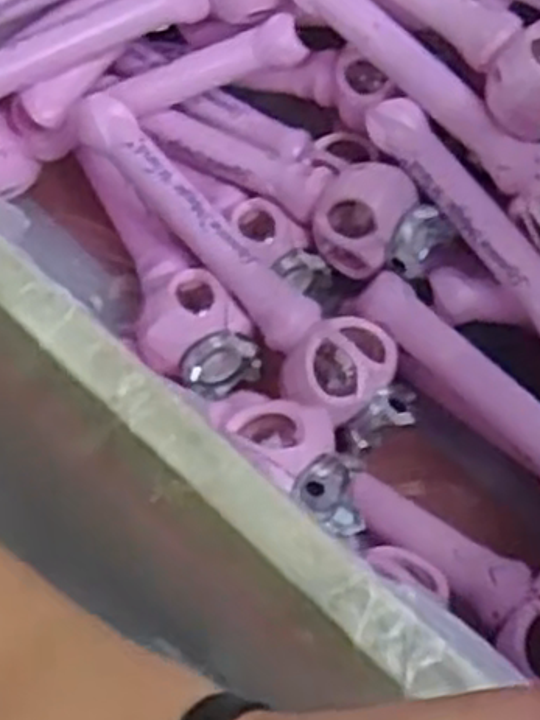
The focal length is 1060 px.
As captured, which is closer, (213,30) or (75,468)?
(75,468)

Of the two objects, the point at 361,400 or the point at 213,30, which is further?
the point at 213,30

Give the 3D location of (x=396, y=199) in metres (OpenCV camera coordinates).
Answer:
(0.103, -0.131, 0.859)

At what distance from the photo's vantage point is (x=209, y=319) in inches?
32.81

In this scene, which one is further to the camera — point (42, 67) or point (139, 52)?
point (139, 52)

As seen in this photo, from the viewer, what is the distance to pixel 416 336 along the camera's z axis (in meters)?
0.835

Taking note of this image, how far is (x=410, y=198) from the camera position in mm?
852

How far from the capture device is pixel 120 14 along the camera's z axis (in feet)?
2.896

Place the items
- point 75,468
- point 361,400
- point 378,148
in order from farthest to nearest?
point 378,148 → point 361,400 → point 75,468

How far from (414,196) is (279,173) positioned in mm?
126

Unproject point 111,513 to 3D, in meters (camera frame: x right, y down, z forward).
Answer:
(-0.072, 0.070, 0.485)

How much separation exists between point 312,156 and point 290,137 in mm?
33

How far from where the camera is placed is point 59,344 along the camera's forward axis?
428 millimetres

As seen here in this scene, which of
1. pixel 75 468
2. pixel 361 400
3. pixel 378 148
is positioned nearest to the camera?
pixel 75 468

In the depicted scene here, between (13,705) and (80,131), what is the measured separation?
0.668 meters

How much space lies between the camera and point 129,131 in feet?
2.771

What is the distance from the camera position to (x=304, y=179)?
89.3cm

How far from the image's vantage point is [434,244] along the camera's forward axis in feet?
2.932

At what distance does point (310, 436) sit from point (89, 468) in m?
0.282

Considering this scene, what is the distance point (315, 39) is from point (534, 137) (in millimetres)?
245

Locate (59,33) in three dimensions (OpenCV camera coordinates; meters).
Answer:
(-0.174, -0.271, 0.855)

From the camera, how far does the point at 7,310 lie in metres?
0.441

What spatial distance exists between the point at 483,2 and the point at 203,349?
0.370 m
